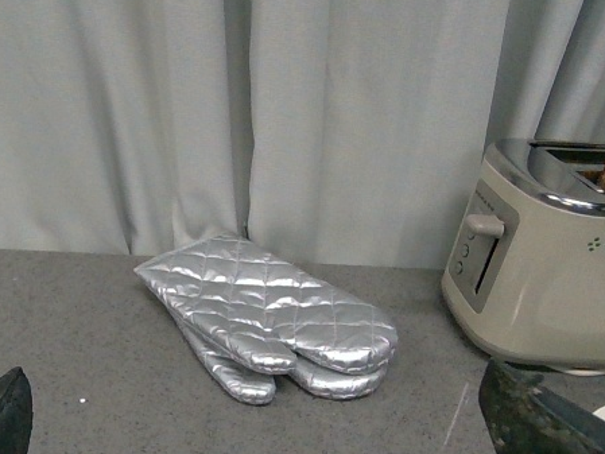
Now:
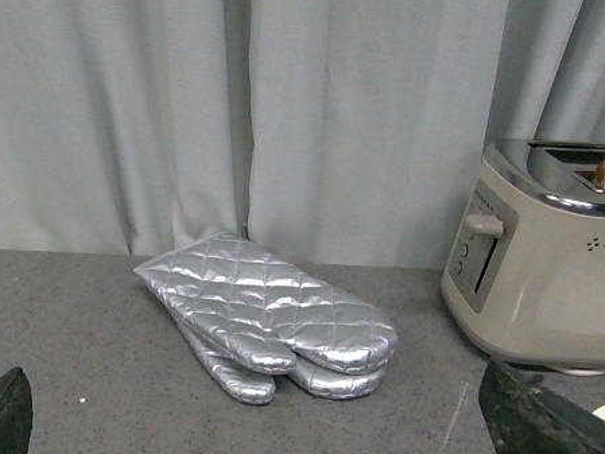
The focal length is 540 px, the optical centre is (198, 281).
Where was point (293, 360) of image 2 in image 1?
[293, 360]
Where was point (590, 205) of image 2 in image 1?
[591, 205]
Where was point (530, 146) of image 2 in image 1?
[530, 145]
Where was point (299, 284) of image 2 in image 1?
[300, 284]
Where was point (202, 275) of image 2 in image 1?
[202, 275]
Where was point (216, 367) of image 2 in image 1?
[216, 367]
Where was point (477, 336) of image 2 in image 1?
[478, 336]
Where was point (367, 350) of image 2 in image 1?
[367, 351]
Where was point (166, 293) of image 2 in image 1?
[166, 292]
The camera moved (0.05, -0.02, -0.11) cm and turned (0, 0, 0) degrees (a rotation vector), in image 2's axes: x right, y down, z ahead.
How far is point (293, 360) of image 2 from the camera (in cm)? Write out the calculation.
Same point in image 1: (293, 360)
Lens distortion: small
With the camera's turn undone = (293, 360) rotated by (0, 0, 0) degrees = (293, 360)
Shift in x = 293 - 293 = 0 px, too small to triangulate
Estimated depth ≈ 47.0 cm
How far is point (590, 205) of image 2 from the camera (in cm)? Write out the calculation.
Same point in image 1: (591, 205)
Lens distortion: small
With the camera's turn undone = (591, 205) rotated by (0, 0, 0) degrees = (591, 205)
Shift in x = 591 - 590 = 1 px, too small to triangulate
Estimated depth ≈ 43.5 cm
